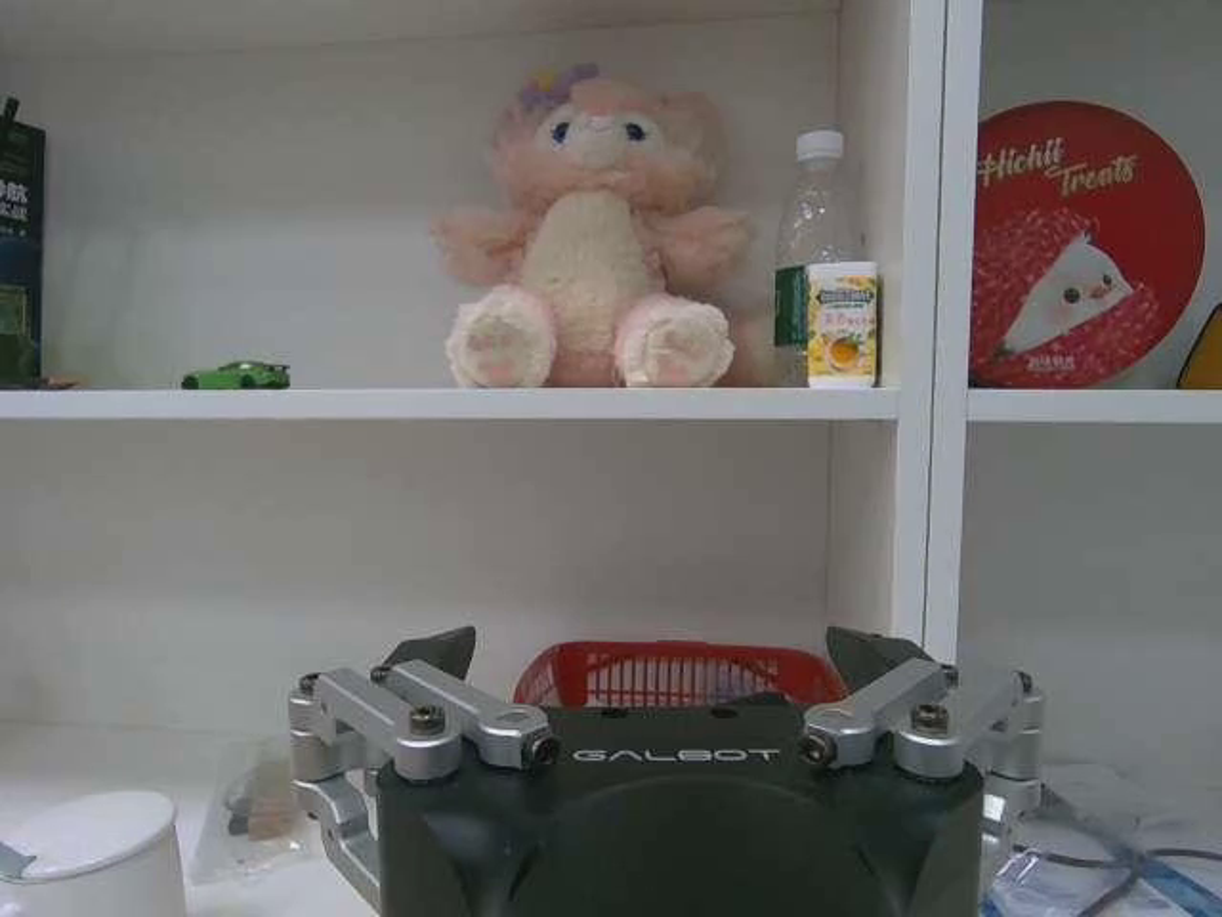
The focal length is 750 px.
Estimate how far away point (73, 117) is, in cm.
72.8
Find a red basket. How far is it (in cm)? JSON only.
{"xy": [669, 673], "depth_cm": 69.4}
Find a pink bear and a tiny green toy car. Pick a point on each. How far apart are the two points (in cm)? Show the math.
Pink bear: at (589, 237), depth ~ 55.9 cm
Tiny green toy car: at (239, 375), depth ~ 57.4 cm
Offset in the image plane ~ 28.7 cm
Depth offset = 57.4 - 55.9 = 1.5 cm
Distance = sqrt(offset in the image plane**2 + depth offset**2) = sqrt(28.7**2 + 1.5**2) = 28.7 cm
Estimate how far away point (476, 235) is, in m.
0.577
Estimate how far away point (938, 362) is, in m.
0.426
